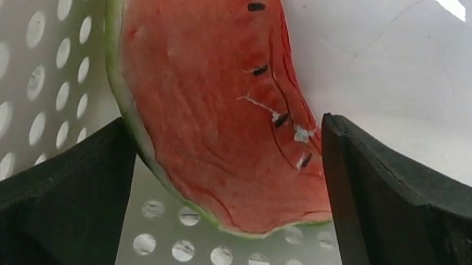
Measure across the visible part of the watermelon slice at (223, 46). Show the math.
Physical size ≈ 5.6 cm
Edges: (110, 79), (286, 29)
Size in the image = sqrt((286 - 110)^2 + (79 - 29)^2) = 183 px
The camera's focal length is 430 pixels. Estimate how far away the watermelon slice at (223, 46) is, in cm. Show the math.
Depth = focal length * physical size / size in the image = 430 * 5.6 / 183 = 13.2 cm
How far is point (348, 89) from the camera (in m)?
0.166
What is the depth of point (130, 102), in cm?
11.6
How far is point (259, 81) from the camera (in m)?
0.134
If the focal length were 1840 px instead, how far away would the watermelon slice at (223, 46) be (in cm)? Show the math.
Depth = focal length * physical size / size in the image = 1840 * 5.6 / 183 = 56.3 cm
